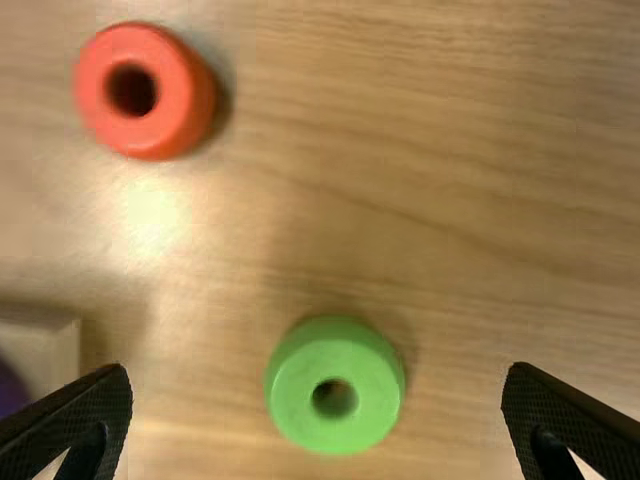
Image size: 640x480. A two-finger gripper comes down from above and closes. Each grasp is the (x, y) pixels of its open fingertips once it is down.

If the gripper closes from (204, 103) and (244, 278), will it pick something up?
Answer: No

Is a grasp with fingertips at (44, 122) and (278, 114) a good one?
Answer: Yes

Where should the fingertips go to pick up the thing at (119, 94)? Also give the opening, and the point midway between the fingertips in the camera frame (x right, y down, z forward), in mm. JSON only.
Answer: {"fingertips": [[132, 186], [184, 5]], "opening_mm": 64, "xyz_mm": [-55, -50, 135]}

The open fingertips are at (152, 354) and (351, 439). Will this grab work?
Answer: No

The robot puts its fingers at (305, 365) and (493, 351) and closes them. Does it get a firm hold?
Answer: No

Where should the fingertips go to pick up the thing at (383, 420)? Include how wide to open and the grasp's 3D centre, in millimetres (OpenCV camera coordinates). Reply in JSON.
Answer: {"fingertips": [[241, 377], [427, 367]], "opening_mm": 74, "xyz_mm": [8, 52, 155]}

